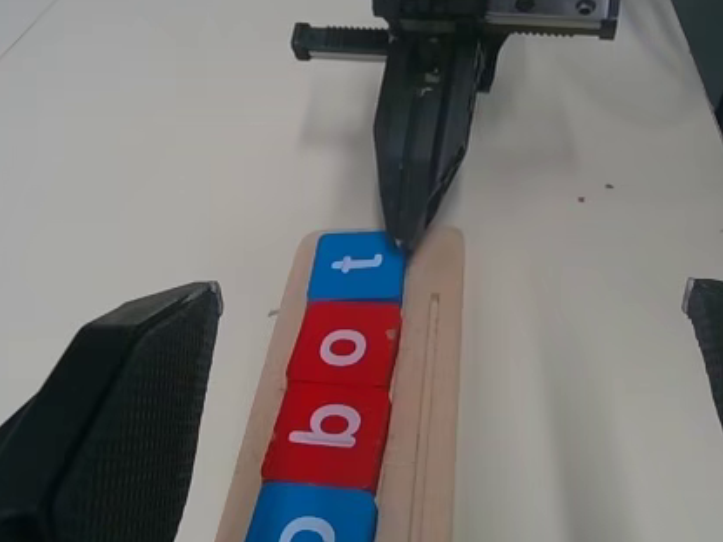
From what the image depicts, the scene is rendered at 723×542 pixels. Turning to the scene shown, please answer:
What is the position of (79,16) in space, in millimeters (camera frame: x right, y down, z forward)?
(-184, -167, 446)

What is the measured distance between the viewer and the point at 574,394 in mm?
197

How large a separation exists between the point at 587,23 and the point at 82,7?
0.367 m

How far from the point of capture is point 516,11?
0.217m

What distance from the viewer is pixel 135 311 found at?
8.9 centimetres

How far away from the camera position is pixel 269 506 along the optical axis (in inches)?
6.04

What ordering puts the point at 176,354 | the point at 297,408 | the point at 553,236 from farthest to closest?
the point at 553,236
the point at 297,408
the point at 176,354

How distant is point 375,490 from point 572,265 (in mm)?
111

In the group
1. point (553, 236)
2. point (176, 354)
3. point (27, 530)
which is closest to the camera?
point (27, 530)

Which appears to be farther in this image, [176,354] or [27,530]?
[176,354]

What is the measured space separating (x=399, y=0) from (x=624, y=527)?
6.60 inches

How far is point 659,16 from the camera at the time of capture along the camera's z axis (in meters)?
0.330

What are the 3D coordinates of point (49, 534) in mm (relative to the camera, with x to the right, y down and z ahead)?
(-27, 23, 61)

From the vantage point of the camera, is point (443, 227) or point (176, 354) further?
point (443, 227)

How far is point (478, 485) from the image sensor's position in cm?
18.2

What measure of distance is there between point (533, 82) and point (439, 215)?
99 millimetres

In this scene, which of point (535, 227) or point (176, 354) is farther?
point (535, 227)

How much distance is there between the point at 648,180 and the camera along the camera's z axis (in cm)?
25.2

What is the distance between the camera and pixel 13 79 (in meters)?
0.398

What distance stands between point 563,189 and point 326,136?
0.107m

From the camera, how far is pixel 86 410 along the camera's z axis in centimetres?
6.7

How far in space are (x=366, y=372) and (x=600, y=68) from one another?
0.683 feet

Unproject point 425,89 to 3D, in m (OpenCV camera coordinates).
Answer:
(0.021, -0.060, 0.223)
